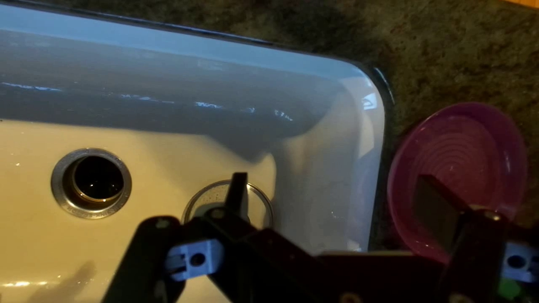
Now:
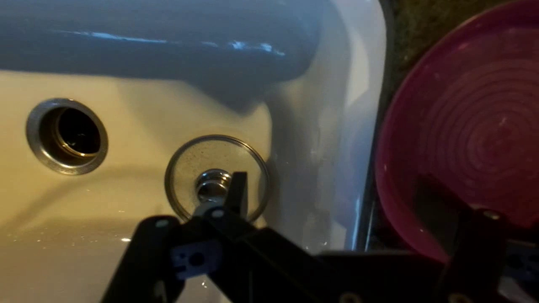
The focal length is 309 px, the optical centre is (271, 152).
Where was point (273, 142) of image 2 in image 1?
[276, 185]
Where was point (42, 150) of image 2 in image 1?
[64, 197]
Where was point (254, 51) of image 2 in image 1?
[265, 115]
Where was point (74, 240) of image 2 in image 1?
[83, 285]
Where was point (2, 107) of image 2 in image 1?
[31, 157]
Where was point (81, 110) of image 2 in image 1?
[109, 159]
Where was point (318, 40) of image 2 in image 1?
[326, 111]
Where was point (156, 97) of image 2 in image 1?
[181, 148]
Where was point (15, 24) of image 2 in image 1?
[63, 85]
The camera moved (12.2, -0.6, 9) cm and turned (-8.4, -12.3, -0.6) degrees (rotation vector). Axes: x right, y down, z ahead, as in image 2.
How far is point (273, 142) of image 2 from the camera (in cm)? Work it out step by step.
Same point in image 1: (276, 185)
Lens distortion: small
With the camera's turn undone = (276, 185) rotated by (8.4, 12.3, 0.6) degrees = (343, 140)
Parallax in x = 343 − 273 = 70 px
Pixels from centre = 343 − 271 = 72 px
Depth = (focal length × move right − pixels from centre × move ahead) ÷ parallax = (309 × 12.2 − 72 × 9) ÷ 70 = (3769.8 − 648) ÷ 70 = 3121.8 ÷ 70 = 44.6 cm
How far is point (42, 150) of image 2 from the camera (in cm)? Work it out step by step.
Same point in image 1: (64, 197)
Lens distortion: small
With the camera's turn undone = (64, 197) rotated by (8.4, 12.3, 0.6) degrees = (150, 147)
Parallax in x = 150 − 42 = 108 px
Pixels from centre = 150 − 271 = -121 px
Depth = (focal length × move right − pixels from centre × move ahead) ÷ parallax = (309 × 12.2 − (-121) × 9) ÷ 108 = (3769.8 − (-1089)) ÷ 108 = 4858.8 ÷ 108 = 45.0 cm
